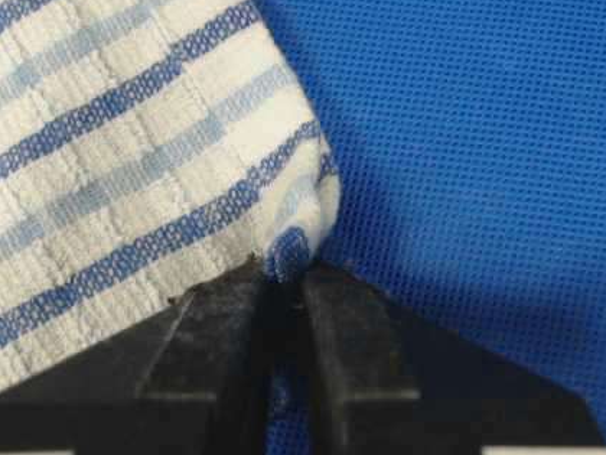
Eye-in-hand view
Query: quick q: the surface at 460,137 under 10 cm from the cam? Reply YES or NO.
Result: NO.
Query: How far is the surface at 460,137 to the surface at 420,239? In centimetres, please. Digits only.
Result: 1.9
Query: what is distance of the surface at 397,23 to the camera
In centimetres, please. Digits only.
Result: 17.0
